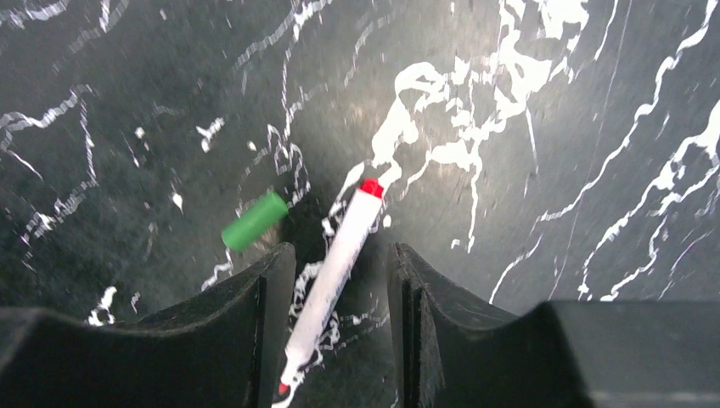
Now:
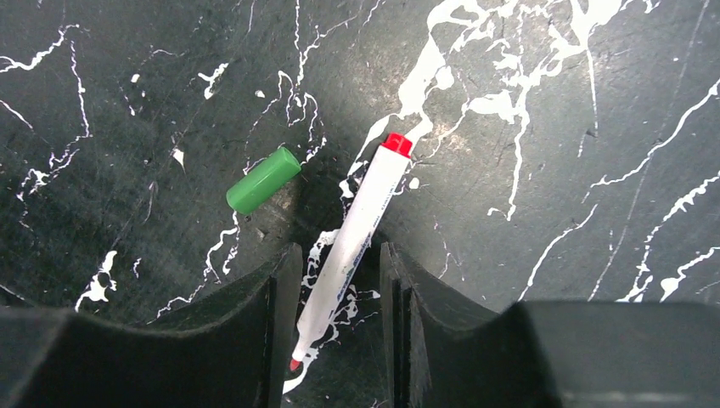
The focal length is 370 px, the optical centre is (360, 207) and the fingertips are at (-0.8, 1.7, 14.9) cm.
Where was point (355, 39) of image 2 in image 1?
[334, 101]
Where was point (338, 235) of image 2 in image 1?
[321, 268]
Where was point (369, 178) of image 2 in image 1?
[348, 218]
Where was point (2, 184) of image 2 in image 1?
[8, 228]
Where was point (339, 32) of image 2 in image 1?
[320, 96]
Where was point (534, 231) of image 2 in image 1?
[491, 260]
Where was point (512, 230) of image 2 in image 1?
[473, 260]
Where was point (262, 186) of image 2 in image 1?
[253, 226]
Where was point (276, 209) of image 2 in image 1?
[265, 246]
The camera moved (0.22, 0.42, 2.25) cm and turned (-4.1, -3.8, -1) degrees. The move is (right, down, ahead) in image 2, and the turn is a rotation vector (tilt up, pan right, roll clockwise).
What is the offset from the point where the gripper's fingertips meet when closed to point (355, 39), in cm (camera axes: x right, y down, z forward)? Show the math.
Same point in image 1: (334, 101)
Lens distortion: small
With the camera's turn undone = (334, 101) rotated by (4.1, 3.8, 1) degrees = (360, 72)
Parallax in y = 72 - 39 = 33 px
Pixels from centre = 72 - 207 = -135 px
Depth = (focal length * move down - pixels from centre * move ahead) / parallax = (370 * 0.42 - (-135) * 2.25) / 33 = (155.4 - (-303.75)) / 33 = 459.15 / 33 = 13.9 cm
Right of the camera = (x - centre x) * depth / focal length = (355 - 360) * 13.9 / 370 = -0.2 cm
Down from the camera = (y - centre y) * depth / focal length = (39 - 207) * 13.9 / 370 = -6.3 cm
Offset = (right, down, depth) - fingertips = (-0.2, -6.3, 13.9) - (-0.8, 1.7, 14.9) = (0.6, -8.0, -1.0) cm
Would the fingertips close on that exact spot? no
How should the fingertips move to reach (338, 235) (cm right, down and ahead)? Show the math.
Same point in image 1: (321, 268)
Lens distortion: small
With the camera's turn undone = (321, 268) rotated by (4.1, 3.8, 1) degrees = (345, 240)
Parallax in x = 345 - 338 = 7 px, too small to triangulate
Depth ≈ 15.2 cm
Right of the camera = (x - centre x) * depth / focal length = (338 - 360) * 15.2 / 370 = -0.9 cm
Down from the camera = (y - centre y) * depth / focal length = (235 - 207) * 15.2 / 370 = 1.2 cm
Offset = (right, down, depth) - fingertips = (-0.9, 1.2, 15.2) - (-0.8, 1.7, 14.9) = (-0.1, -0.5, 0.3) cm
Would the fingertips close on that exact spot? maybe
